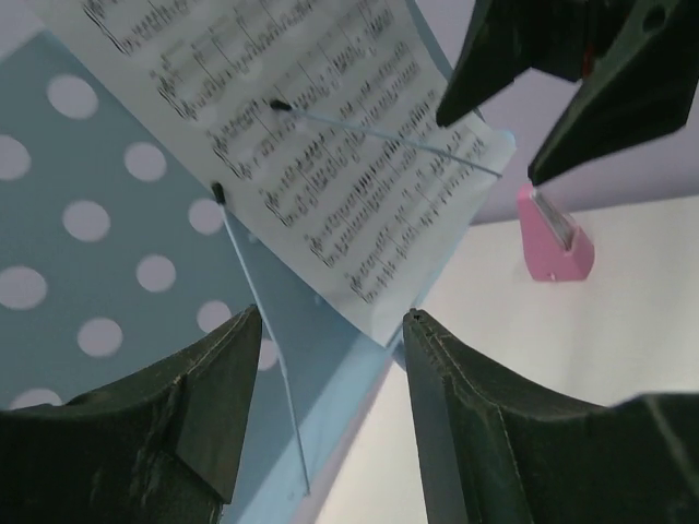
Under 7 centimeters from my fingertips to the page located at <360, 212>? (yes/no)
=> no
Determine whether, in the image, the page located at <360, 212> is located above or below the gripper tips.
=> above
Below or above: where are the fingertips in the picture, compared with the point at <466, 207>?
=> below
